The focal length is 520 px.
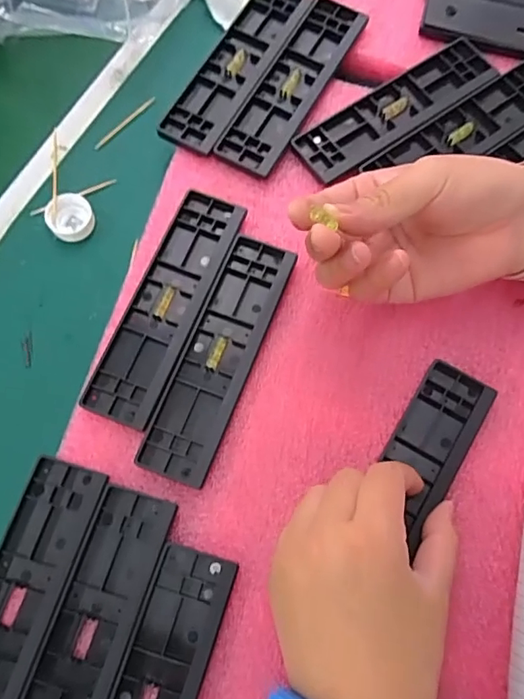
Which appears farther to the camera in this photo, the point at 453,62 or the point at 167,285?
the point at 453,62

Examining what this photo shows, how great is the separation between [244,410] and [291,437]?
0.107ft

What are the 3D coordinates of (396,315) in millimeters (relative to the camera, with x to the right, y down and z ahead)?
(88, -19, 332)

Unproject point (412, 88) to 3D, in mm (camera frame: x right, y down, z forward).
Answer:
(110, -184, 387)

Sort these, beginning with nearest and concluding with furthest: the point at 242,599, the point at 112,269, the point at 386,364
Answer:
1. the point at 242,599
2. the point at 386,364
3. the point at 112,269

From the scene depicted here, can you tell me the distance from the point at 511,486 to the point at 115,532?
0.229 meters

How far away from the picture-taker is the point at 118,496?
289 mm

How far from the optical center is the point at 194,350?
31.9 centimetres

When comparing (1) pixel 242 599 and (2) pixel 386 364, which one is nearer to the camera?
(1) pixel 242 599

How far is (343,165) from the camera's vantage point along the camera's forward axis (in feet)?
1.195

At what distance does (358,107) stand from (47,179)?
0.226 metres

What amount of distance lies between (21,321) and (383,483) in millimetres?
260

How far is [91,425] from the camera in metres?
0.307

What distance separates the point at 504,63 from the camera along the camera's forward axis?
39.5 cm

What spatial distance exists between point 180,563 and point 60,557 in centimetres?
6.5

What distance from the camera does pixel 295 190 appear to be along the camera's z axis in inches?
14.44

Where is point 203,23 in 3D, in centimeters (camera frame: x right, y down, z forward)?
(-4.4, -25.2, 43.5)

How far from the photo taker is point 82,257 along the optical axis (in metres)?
0.374

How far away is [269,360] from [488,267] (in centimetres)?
13.8

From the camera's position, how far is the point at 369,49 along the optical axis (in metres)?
0.406

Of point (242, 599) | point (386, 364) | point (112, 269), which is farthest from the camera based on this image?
point (112, 269)

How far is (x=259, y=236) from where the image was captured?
349 mm
